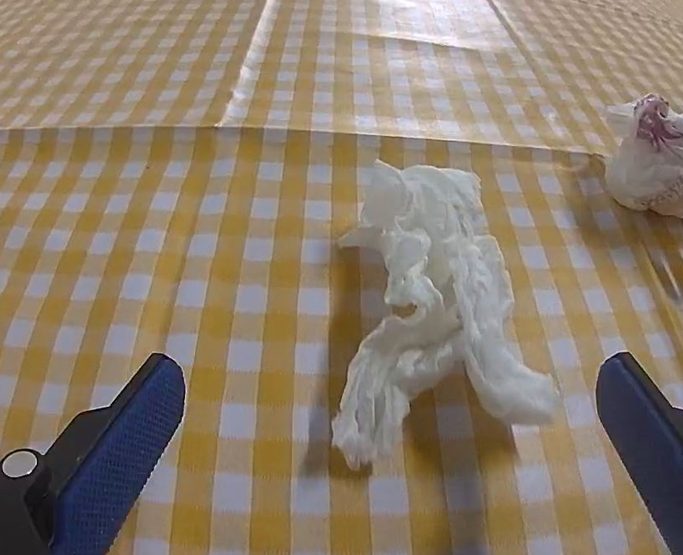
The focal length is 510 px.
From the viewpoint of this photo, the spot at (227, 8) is 332 mm away.
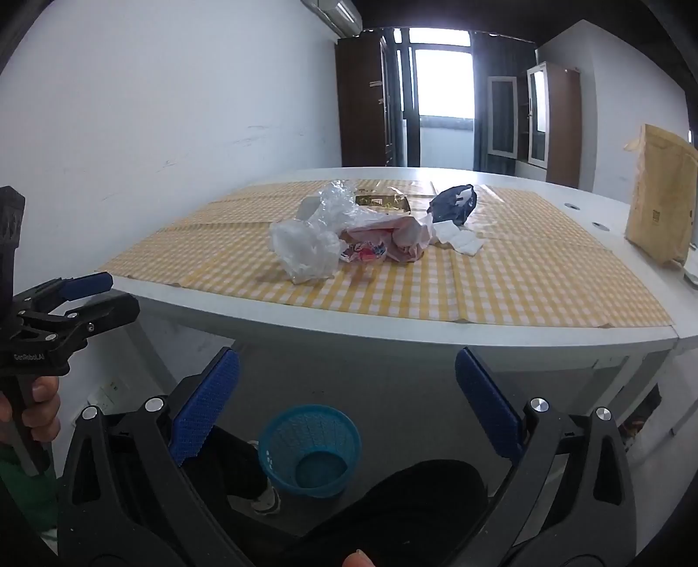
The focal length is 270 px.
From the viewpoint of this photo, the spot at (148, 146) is 615 mm away.
